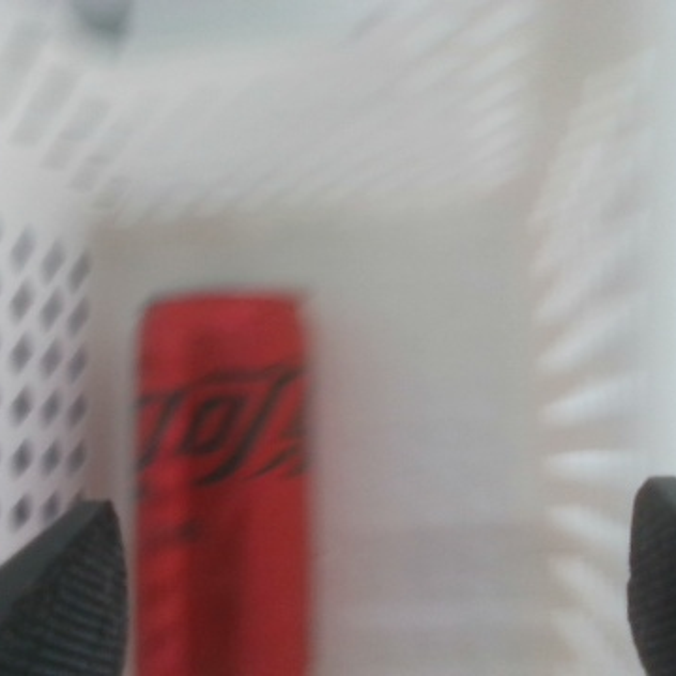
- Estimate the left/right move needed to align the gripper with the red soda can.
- left 41 millimeters
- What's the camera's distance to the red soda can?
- 236 millimeters
